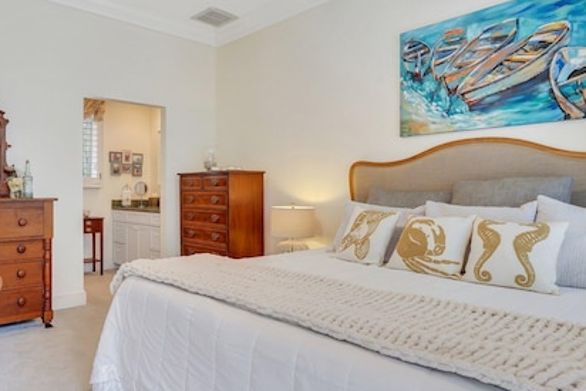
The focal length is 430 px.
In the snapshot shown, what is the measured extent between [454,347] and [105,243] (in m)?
5.48

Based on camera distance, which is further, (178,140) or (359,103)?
(178,140)

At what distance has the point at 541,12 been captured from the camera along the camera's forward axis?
275 centimetres

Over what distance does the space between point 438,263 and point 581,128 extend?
1.22 meters

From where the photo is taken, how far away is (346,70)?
3.69 metres

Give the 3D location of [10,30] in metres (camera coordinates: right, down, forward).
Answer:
(-2.36, -1.38, 3.39)

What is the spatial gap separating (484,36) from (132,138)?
4671 millimetres

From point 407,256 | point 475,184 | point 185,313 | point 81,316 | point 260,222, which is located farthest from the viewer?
point 260,222

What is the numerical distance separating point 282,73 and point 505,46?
1.96 meters

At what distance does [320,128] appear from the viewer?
3.88 meters

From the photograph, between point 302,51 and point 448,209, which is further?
point 302,51

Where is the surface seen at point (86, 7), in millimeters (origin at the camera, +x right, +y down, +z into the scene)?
(-1916, -1736, 3830)

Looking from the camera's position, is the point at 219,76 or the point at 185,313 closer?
the point at 185,313

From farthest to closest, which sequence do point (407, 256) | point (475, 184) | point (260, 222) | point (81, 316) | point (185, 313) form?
point (260, 222)
point (81, 316)
point (475, 184)
point (407, 256)
point (185, 313)

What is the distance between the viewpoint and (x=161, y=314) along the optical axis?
5.77ft

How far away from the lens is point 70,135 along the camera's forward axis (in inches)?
148

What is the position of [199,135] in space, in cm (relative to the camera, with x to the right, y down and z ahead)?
(-106, -67, 481)

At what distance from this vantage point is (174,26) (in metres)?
4.48

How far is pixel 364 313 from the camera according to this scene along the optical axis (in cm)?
142

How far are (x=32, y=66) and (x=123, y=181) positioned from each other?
257 centimetres

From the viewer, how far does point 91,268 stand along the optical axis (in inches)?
217

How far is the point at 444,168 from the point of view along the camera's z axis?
121 inches

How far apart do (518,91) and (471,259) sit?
1.27 meters
